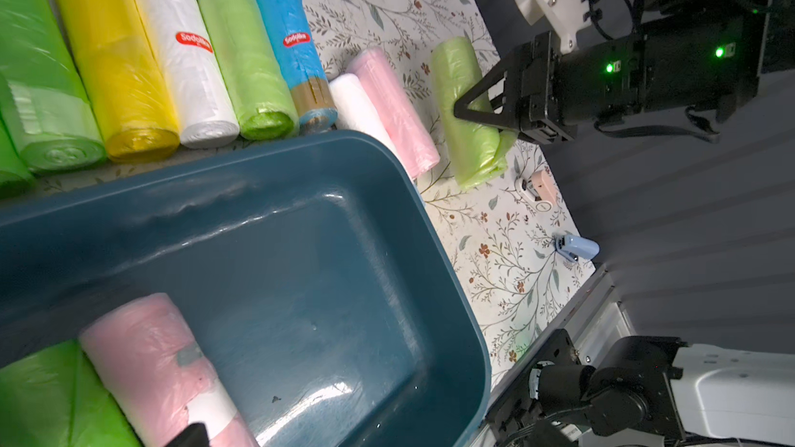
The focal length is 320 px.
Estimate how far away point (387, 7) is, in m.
0.44
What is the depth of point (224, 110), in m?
0.24
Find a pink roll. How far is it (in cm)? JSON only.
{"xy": [152, 366], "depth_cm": 17.5}
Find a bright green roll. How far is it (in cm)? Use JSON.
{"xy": [258, 91], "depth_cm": 25.6}
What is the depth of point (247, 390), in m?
0.24
